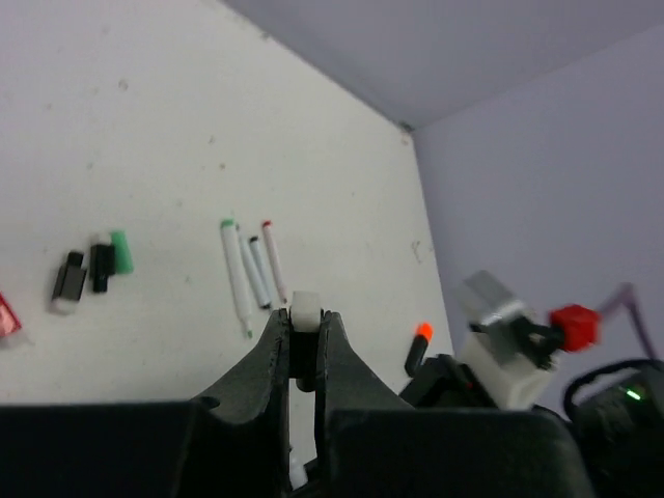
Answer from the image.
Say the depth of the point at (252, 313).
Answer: Around 15.2 inches.
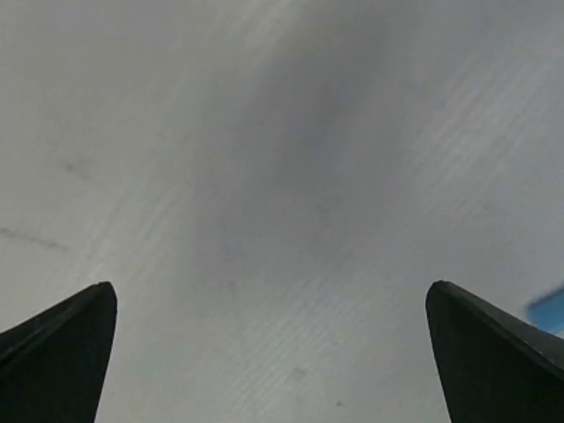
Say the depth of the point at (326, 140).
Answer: Around 8.3 inches.
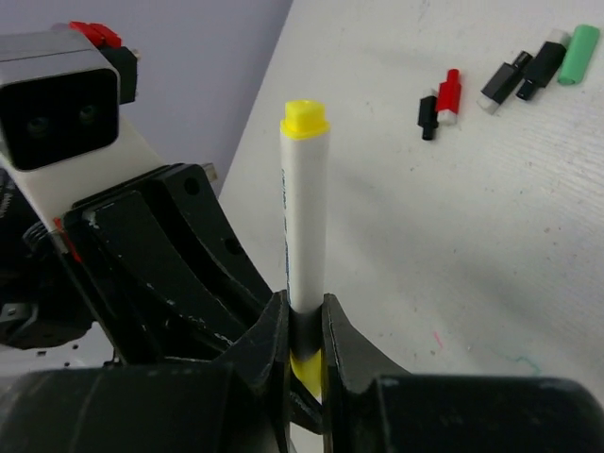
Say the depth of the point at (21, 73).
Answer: Around 4.6 inches.
